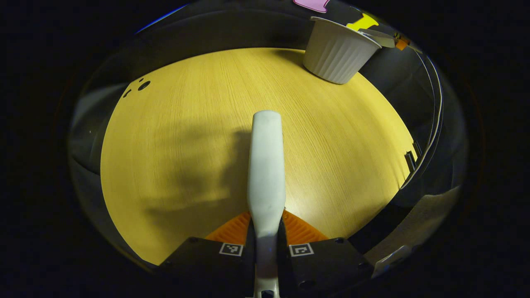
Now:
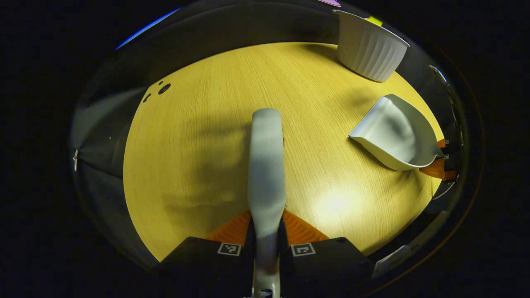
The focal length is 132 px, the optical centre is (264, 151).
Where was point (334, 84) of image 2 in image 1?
[295, 87]
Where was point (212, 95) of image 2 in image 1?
[186, 94]
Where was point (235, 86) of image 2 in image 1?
[206, 87]
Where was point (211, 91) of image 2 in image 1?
[186, 90]
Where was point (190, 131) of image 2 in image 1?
[164, 125]
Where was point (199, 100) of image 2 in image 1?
[174, 98]
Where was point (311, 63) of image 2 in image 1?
[277, 68]
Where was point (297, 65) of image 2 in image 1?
[265, 70]
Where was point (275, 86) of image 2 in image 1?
[241, 88]
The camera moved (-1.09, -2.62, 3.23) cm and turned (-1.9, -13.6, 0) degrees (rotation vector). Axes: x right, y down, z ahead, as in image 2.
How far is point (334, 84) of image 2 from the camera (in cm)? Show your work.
Match in image 1: (295, 87)
Lens distortion: too large to triangulate
Depth by eye ≈ 23.1 cm
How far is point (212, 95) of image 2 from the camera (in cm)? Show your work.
Match in image 1: (186, 94)
Lens distortion: too large to triangulate
Depth by eye ≈ 25.0 cm
